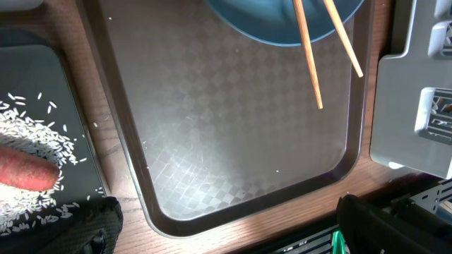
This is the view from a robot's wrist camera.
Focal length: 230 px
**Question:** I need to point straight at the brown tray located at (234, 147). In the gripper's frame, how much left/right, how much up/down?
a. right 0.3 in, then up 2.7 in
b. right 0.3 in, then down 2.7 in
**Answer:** b.

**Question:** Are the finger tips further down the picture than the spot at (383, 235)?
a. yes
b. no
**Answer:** b.

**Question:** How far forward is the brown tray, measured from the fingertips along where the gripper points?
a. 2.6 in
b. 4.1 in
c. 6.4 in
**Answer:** c.

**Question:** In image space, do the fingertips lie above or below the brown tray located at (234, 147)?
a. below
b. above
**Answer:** a.

